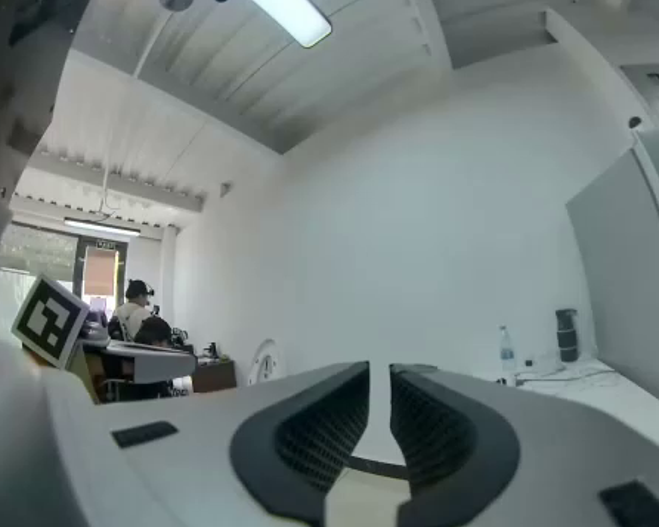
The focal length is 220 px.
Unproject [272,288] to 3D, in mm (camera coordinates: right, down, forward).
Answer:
(-509, 223, 2017)

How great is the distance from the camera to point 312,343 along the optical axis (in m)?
1.636

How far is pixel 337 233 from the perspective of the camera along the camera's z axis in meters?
1.593

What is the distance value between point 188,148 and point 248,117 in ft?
3.252

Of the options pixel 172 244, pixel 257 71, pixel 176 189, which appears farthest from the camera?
pixel 172 244

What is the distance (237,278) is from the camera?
8.102 feet

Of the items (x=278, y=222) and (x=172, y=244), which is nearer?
(x=278, y=222)

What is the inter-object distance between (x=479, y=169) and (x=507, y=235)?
417mm

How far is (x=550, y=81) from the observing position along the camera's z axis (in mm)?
691

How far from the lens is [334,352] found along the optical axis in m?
1.496

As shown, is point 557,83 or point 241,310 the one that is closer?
point 557,83

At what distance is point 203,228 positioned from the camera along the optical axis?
3420 millimetres

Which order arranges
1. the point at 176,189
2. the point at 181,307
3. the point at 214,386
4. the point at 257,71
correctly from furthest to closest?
the point at 181,307
the point at 176,189
the point at 214,386
the point at 257,71

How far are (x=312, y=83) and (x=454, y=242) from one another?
170.6 cm

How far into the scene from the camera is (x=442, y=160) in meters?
1.142

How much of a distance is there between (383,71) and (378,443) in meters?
2.718

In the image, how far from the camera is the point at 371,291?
136.0cm

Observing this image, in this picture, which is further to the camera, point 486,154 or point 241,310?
point 241,310

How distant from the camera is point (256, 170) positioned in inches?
100.21

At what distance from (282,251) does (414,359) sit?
1.372 meters

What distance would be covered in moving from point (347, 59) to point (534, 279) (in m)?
1.951

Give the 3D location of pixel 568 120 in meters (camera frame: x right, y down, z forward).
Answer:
(1.269, -0.816, 0.649)

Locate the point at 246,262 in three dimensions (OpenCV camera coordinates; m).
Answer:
(-0.886, -0.013, 2.379)
